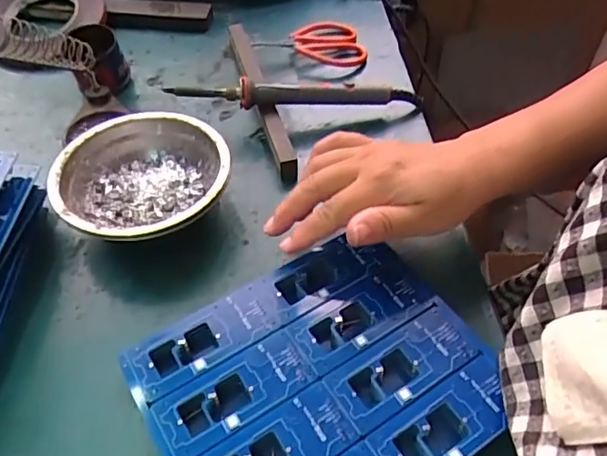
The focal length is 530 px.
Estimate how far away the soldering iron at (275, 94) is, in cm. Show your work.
Edge pixels: (165, 92), (414, 94)
Real size across the line of sight ≈ 22.1 cm
Size in the image = √((414 − 165)² + (94 − 92)²) = 249 px
Distance = focal length × real size ÷ size in the image = 530 × 22.1 ÷ 249 = 47.0 cm
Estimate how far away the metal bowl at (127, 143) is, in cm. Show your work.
Edge pixels: (47, 175), (229, 175)
Real size across the line of sight ≈ 14.1 cm
Size in the image = 229 − 47 = 182 px
Distance = focal length × real size ÷ size in the image = 530 × 14.1 ÷ 182 = 41.1 cm
